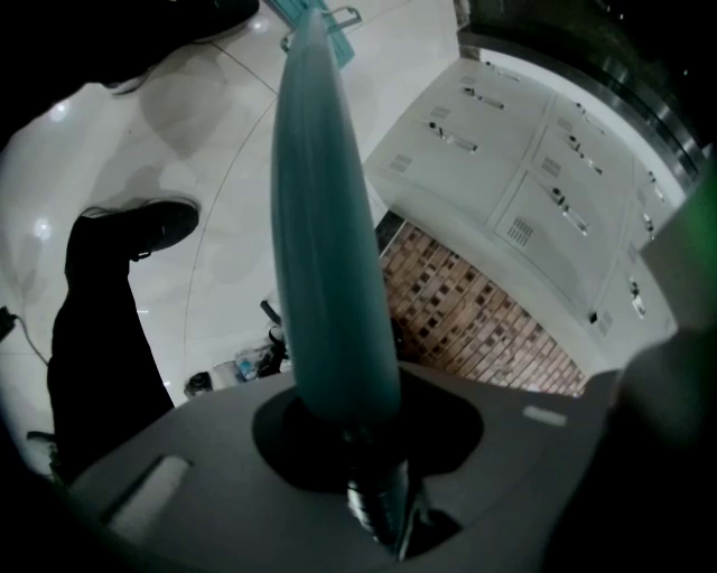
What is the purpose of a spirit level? A spirit level is used to check whether a surface is perfectly horizontal or vertical.
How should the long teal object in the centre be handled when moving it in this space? It should be held firmly and moved slowly, keeping it clear of the person standing nearby and the white cabinets.
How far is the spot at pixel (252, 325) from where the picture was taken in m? ~0.691 m.
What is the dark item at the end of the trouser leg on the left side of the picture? It is a dark shoe being worn by a person.
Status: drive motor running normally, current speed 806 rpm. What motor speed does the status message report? The status message reports a motor speed of 806 rpm.
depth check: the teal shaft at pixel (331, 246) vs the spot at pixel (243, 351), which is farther The spot at pixel (243, 351).
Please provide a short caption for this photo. Wrist-camera view of a teal shaft above a glossy floor
